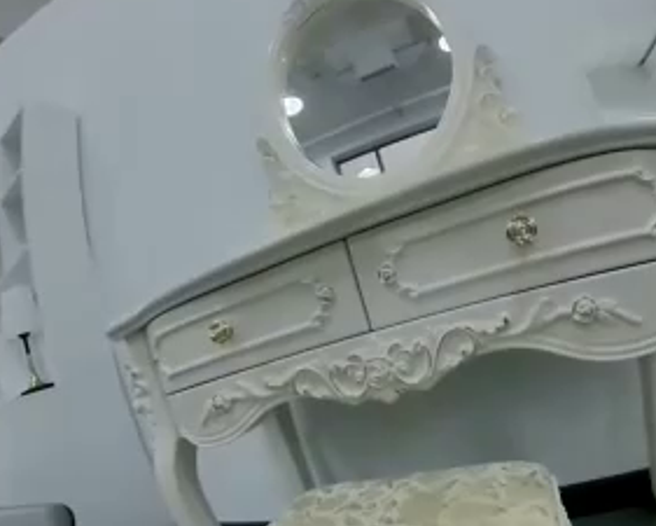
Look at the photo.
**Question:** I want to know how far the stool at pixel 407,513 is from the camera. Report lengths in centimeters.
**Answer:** 27.6 centimeters.

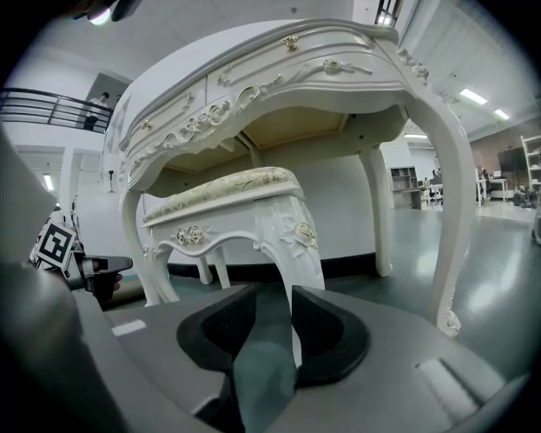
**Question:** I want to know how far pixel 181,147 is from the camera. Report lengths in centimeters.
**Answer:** 23.1 centimeters.

